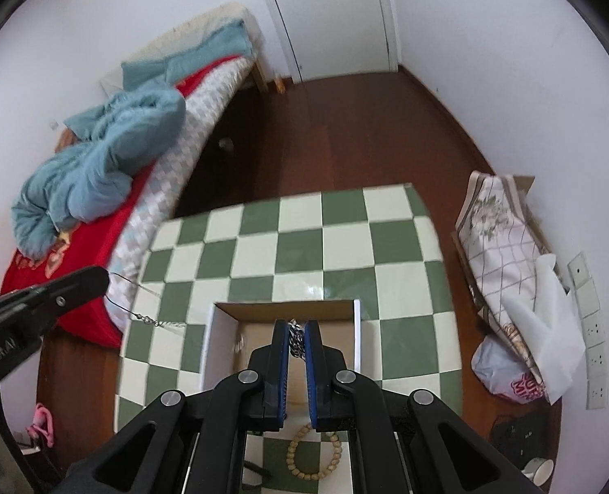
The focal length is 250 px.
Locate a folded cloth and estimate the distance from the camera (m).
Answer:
[501, 247], 0.528 m

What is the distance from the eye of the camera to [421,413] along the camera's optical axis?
0.181 ft

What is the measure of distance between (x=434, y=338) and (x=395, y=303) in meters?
0.073

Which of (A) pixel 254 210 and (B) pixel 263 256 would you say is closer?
(B) pixel 263 256

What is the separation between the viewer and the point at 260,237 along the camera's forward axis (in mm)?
428

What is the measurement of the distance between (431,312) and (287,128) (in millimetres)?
1440

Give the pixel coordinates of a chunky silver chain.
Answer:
[296,341]

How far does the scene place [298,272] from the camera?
0.376 m

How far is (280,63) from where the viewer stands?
1.712 m

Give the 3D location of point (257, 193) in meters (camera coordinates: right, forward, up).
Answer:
(-0.222, 1.166, 0.259)

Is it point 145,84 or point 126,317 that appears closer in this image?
point 126,317

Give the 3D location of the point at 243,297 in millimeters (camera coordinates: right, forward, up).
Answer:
(-93, 373, -77)

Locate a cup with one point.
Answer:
(538, 471)

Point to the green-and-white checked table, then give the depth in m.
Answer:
[298, 231], 0.416 m

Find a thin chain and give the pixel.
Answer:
[147, 318]

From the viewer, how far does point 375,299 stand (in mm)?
327

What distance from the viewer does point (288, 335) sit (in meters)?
0.110

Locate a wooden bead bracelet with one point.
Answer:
(314,455)

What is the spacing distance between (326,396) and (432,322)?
0.278 metres

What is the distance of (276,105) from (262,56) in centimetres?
54.2

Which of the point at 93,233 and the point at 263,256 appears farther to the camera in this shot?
the point at 93,233

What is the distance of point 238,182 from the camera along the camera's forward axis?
1.246 m

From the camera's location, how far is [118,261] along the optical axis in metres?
0.466
